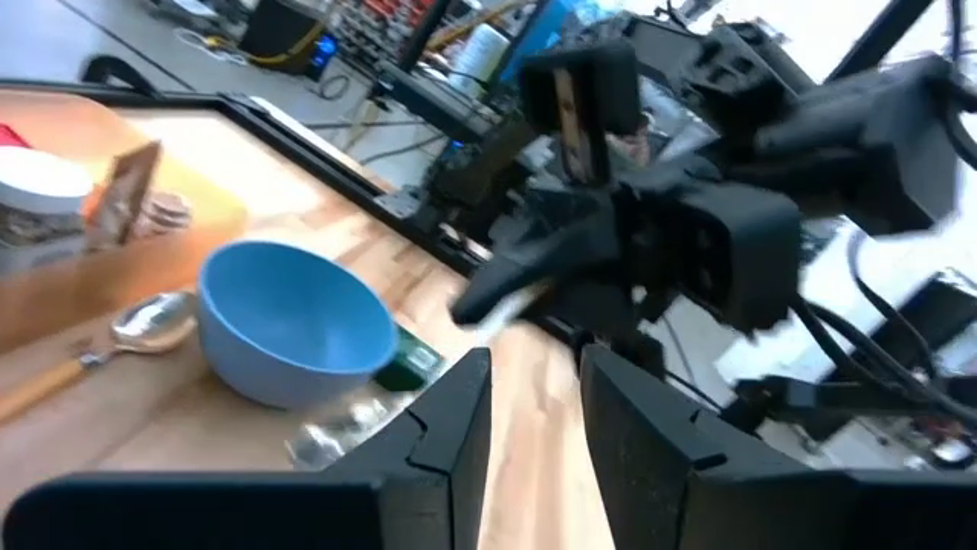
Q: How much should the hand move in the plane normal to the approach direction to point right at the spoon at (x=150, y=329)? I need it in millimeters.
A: Shift 246 mm left and 91 mm down.
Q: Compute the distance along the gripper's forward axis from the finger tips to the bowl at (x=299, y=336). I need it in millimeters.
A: That'd be 275 mm.
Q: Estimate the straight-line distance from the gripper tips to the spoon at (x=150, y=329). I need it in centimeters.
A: I estimate 33.4 cm.
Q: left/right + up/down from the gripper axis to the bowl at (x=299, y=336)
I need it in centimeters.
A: It's 17.3 cm left and 13.1 cm down in the gripper's frame.
